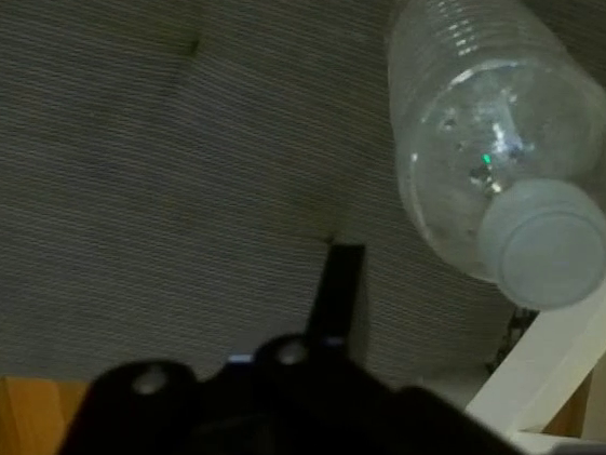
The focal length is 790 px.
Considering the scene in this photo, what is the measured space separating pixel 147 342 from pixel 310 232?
10.0cm

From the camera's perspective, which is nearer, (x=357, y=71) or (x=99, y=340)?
(x=357, y=71)

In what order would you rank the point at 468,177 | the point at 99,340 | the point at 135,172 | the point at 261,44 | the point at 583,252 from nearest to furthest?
1. the point at 583,252
2. the point at 468,177
3. the point at 261,44
4. the point at 135,172
5. the point at 99,340

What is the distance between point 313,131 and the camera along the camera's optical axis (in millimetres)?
368

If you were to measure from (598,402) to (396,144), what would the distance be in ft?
2.91

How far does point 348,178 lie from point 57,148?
12.8 cm

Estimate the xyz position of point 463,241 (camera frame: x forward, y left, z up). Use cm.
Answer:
(19.5, -4.0, -0.4)

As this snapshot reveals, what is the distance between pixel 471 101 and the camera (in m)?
0.20

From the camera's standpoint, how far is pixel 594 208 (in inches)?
6.78

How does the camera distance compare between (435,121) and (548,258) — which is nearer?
(548,258)

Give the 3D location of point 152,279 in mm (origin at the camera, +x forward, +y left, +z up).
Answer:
(403, 71, -24)

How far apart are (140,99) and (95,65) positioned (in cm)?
2.3

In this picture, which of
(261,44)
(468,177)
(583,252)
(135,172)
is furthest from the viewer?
(135,172)

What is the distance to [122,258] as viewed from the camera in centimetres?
39.7

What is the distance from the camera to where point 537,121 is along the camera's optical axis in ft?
0.62

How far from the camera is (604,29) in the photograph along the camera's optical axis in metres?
0.34

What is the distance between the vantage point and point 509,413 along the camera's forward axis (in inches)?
14.97

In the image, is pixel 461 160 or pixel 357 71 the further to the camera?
pixel 357 71

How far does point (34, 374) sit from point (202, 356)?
0.08m

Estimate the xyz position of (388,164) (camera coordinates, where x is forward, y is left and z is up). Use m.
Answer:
(0.378, -0.041, 0.030)

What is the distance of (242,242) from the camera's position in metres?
0.40

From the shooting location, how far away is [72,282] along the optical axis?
402 millimetres

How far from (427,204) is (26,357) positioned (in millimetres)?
280
